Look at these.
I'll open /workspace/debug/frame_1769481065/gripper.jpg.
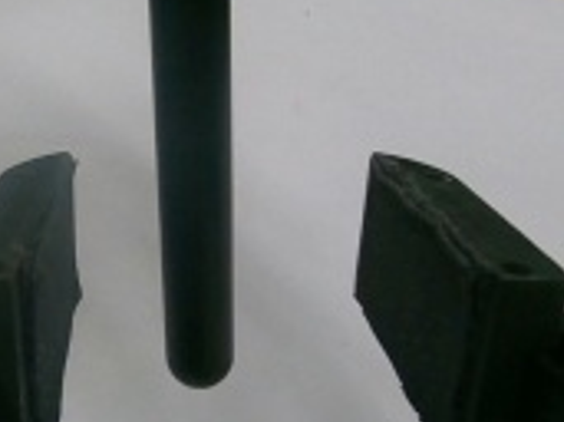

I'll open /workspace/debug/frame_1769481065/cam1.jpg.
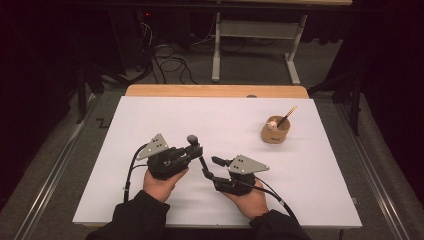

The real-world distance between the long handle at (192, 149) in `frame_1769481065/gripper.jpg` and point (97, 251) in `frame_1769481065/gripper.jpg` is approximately 5.5 in.
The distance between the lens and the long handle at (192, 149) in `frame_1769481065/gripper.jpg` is 4.1 in.
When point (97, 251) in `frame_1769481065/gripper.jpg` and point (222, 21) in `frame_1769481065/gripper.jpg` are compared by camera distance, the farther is point (97, 251) in `frame_1769481065/gripper.jpg`.
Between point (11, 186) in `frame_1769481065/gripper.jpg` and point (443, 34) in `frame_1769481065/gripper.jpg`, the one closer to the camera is point (11, 186) in `frame_1769481065/gripper.jpg`.
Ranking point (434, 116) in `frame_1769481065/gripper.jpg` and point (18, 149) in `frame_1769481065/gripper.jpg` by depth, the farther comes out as point (434, 116) in `frame_1769481065/gripper.jpg`.
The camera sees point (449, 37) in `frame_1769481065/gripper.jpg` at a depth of 15.3 in.
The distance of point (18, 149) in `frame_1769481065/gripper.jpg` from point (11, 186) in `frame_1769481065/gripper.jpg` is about 7.9 in.
